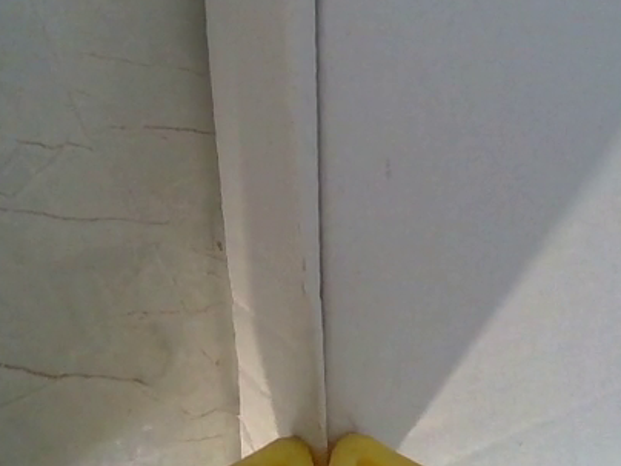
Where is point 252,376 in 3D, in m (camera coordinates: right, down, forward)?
(-0.010, 0.025, 0.104)

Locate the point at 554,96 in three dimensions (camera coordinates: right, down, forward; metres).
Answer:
(0.042, -0.024, 0.104)

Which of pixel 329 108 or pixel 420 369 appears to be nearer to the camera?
pixel 329 108

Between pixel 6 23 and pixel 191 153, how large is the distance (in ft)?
0.103

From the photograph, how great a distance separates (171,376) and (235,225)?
2.9cm

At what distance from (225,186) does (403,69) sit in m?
0.034

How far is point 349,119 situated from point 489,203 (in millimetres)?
33

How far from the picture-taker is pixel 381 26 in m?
0.082

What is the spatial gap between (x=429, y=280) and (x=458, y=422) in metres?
0.032

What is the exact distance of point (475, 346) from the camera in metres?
0.107

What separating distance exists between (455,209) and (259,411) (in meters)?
0.048

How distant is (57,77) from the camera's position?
8.5 cm

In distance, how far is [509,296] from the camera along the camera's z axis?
10.9cm

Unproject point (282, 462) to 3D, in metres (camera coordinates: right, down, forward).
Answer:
(-0.004, 0.031, 0.082)

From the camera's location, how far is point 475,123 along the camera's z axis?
0.311 feet

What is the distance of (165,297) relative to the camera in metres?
0.100

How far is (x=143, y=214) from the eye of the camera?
0.315 ft

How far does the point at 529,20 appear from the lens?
97mm

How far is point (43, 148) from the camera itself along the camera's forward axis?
86 millimetres
